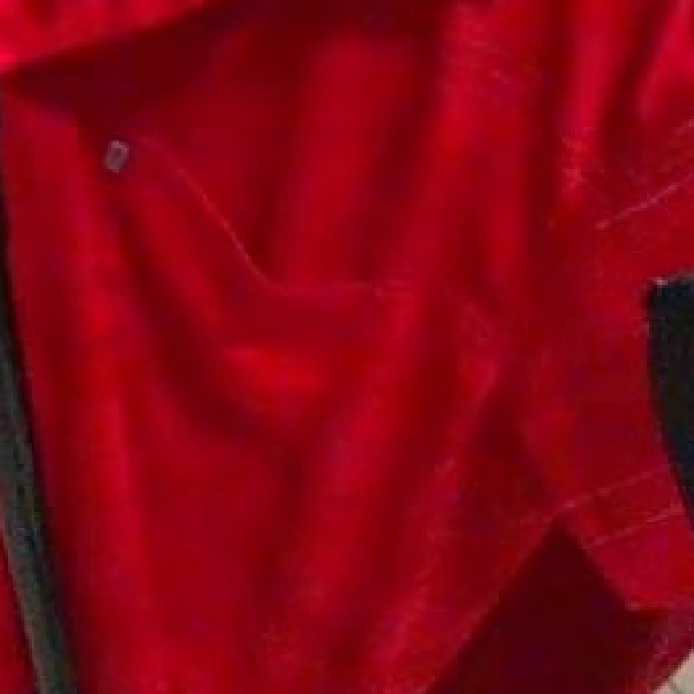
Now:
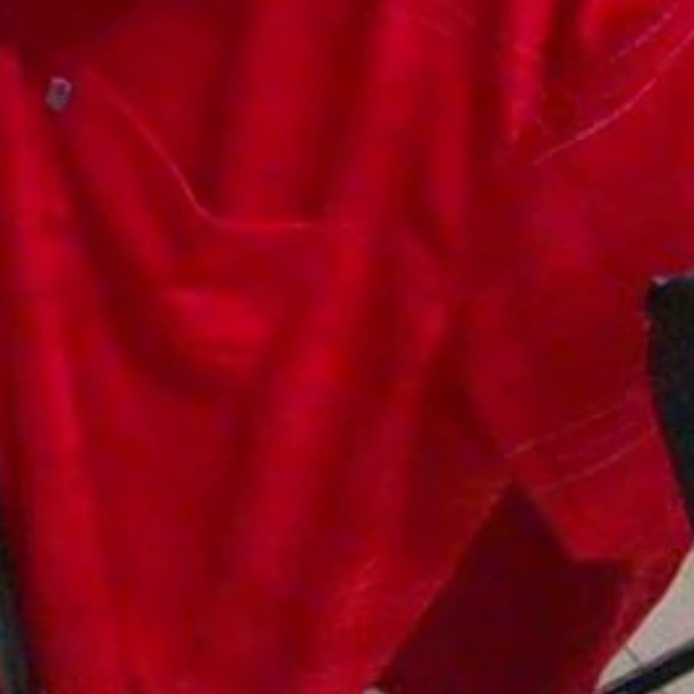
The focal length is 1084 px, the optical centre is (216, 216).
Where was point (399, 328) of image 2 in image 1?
[451, 388]
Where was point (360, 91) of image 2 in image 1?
[416, 161]
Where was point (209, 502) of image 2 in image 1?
[259, 550]
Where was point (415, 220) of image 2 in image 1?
[469, 285]
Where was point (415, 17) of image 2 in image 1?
[472, 92]
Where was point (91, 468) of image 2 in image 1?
[142, 514]
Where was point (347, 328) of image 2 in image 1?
[399, 386]
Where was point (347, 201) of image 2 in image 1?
[401, 266]
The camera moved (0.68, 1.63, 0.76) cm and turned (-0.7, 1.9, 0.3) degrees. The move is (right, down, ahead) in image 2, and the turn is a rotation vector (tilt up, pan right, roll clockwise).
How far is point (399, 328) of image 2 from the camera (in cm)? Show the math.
In image 1: (451, 388)
Lens distortion: small
Without the rotation = (451, 388) rotated by (0.7, -1.9, -0.3) degrees = (414, 372)
Parallax in y = 372 - 328 = 44 px
Pixels from centre = 372 - 216 = 156 px
Depth = (focal length * move down - pixels from centre * move ahead) / parallax = (1084 * 1.63 - 156 * 0.76) / 44 = (1766.92 - 118.56) / 44 = 1648.36 / 44 = 37.5 cm
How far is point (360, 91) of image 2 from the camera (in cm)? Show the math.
In image 1: (416, 161)
Lens distortion: small
Without the rotation = (416, 161) rotated by (0.7, -1.9, -0.3) degrees = (379, 147)
Parallax in y = 147 - 91 = 56 px
Pixels from centre = 147 - 216 = -69 px
Depth = (focal length * move down - pixels from centre * move ahead) / parallax = (1084 * 1.63 - (-69) * 0.76) / 56 = (1766.92 - (-52.44)) / 56 = 1819.36 / 56 = 32.5 cm
